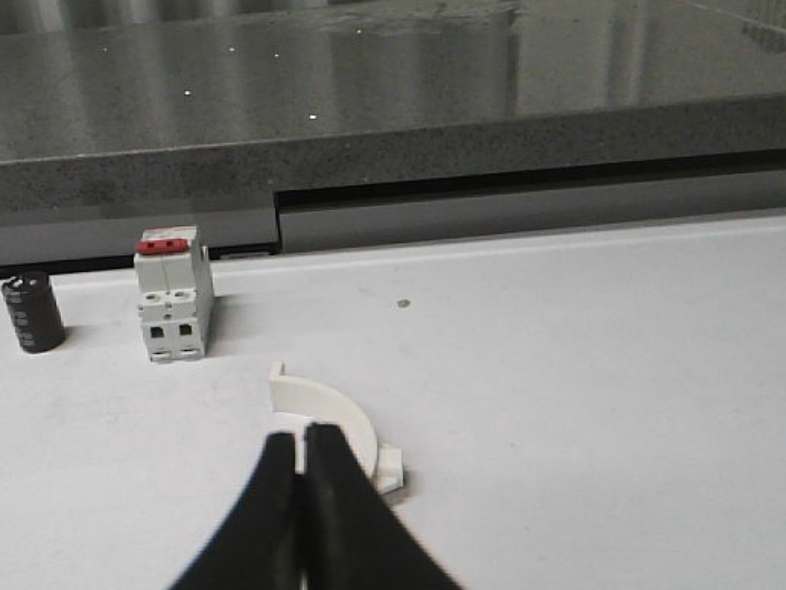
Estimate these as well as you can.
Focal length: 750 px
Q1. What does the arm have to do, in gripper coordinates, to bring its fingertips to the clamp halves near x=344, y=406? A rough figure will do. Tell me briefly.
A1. Shift 0.02 metres right, 0.12 metres down and 0.24 metres forward.

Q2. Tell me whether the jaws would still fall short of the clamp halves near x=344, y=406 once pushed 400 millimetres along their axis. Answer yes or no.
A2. No.

